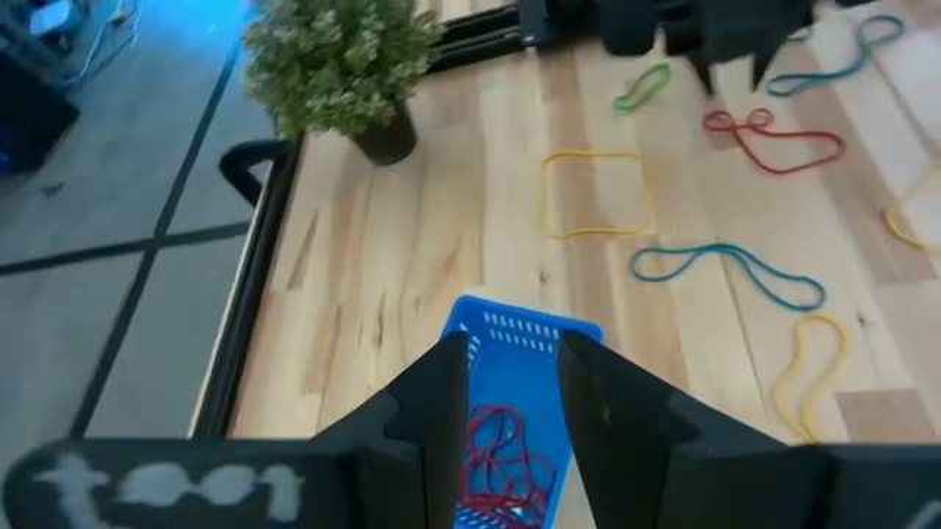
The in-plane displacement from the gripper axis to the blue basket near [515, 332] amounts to 2.2 centimeters to the right and 12.1 centimeters down.
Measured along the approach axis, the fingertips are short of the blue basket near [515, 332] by 24.1 centimeters.
